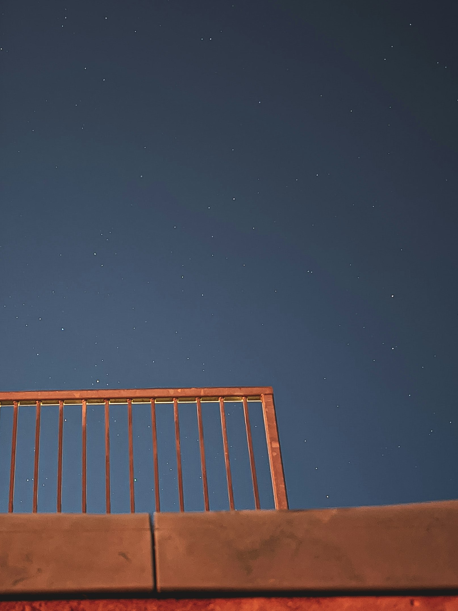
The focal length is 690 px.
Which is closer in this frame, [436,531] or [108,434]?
[436,531]

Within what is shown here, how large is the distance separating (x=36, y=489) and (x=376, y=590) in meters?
2.44

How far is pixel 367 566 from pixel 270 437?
2757mm

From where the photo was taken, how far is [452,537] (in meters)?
1.76

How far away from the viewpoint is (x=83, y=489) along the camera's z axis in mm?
3687

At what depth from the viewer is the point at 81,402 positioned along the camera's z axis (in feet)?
14.1

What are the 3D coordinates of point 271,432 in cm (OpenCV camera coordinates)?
(26, 81, 449)

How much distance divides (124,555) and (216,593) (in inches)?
9.3

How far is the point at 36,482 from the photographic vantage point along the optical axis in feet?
12.4

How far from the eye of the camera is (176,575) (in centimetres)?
163

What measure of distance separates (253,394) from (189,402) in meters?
0.44

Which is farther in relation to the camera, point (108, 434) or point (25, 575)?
point (108, 434)

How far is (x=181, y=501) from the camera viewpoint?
3.71 metres

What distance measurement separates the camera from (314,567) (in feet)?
5.54

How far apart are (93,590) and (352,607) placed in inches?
24.5

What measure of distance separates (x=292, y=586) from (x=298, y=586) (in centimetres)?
1

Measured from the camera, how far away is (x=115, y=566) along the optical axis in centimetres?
162

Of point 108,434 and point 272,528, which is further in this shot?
point 108,434

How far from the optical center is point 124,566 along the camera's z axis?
1.62m

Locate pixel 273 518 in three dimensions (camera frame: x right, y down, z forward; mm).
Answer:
(105, 527, 1743)

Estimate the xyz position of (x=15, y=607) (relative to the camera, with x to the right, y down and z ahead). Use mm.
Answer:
(-508, 715, 1602)
